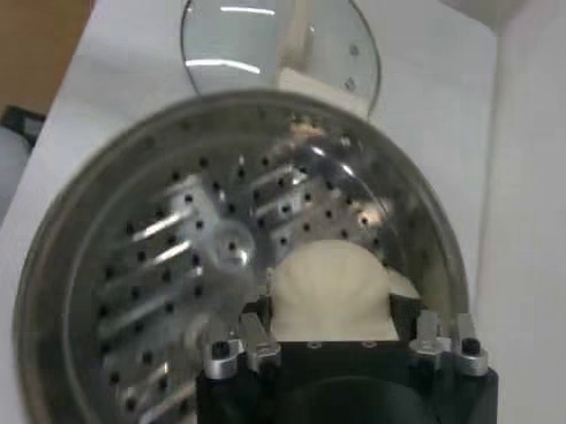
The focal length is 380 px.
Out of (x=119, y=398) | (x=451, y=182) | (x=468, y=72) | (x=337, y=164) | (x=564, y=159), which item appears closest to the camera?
(x=119, y=398)

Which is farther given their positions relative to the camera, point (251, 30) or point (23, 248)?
point (251, 30)

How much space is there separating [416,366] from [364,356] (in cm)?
2.1

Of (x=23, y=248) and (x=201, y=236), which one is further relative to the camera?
(x=23, y=248)

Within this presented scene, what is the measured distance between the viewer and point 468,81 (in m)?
0.605

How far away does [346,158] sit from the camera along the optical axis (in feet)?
1.049

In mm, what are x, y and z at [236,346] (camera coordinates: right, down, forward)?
(-19, 56, 158)

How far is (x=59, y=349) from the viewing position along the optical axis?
0.841 ft

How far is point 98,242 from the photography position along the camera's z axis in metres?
0.291

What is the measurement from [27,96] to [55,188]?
2.844 ft

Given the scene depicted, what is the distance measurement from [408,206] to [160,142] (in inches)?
7.94

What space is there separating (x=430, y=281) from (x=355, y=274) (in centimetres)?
12.0

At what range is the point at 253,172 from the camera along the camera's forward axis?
1.096ft

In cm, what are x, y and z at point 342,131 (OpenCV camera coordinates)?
(4.7, -6.2, 29.1)

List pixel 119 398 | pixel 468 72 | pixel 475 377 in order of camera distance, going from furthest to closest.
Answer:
pixel 468 72 → pixel 119 398 → pixel 475 377

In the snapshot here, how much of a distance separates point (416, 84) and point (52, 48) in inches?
42.33

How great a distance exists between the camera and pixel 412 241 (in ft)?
1.061

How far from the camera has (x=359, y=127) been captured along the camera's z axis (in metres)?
0.284

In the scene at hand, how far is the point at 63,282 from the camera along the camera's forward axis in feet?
0.884

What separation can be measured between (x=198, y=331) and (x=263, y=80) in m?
0.349

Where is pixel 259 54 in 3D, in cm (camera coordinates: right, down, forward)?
(-3.0, -21.4, 52.4)

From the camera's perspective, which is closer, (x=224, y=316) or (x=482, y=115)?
(x=224, y=316)

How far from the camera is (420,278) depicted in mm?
320
